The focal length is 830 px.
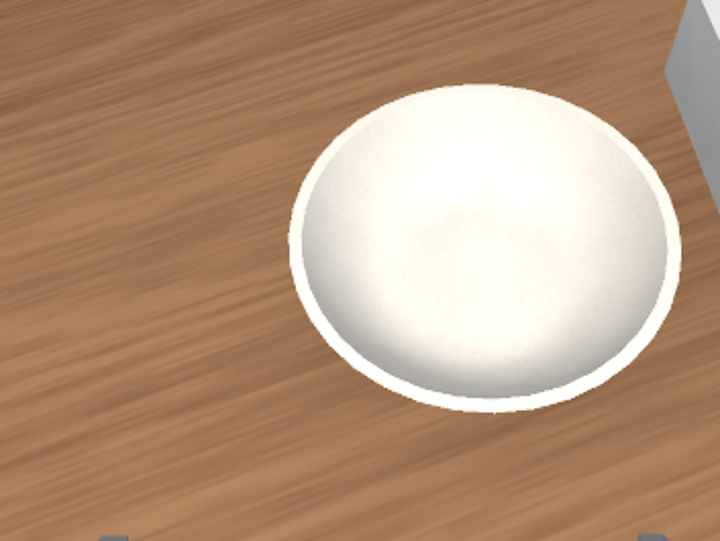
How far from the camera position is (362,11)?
270mm

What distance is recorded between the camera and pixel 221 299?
219 mm

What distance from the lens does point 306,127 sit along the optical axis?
247 mm

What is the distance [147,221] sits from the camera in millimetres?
233

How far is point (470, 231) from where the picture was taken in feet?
0.72

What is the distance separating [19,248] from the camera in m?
0.23

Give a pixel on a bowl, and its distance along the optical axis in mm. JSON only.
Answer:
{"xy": [484, 248], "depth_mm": 216}

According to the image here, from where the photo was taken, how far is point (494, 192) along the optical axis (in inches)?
8.82

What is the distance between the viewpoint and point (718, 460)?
188 millimetres
